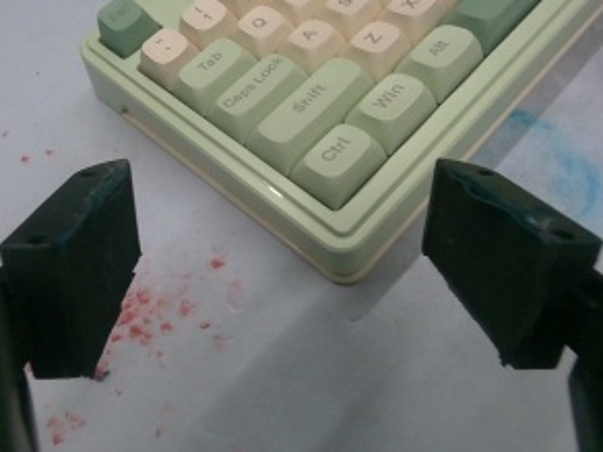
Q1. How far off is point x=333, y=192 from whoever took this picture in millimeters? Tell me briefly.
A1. Around 124 mm.

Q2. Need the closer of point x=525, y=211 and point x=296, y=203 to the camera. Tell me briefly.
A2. Point x=525, y=211, it seems.

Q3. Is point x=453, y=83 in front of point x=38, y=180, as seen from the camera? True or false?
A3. True

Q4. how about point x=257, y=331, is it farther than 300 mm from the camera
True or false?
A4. False

